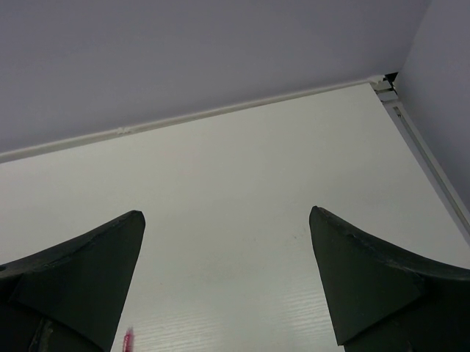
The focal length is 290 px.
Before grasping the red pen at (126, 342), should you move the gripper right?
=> no
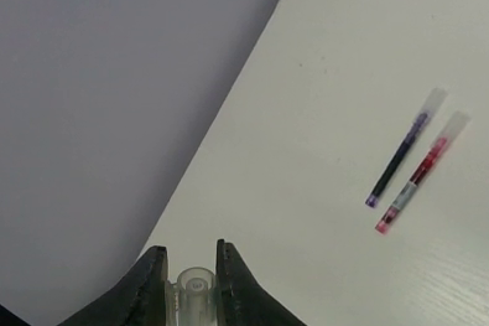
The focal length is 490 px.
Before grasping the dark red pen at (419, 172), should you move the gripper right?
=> yes
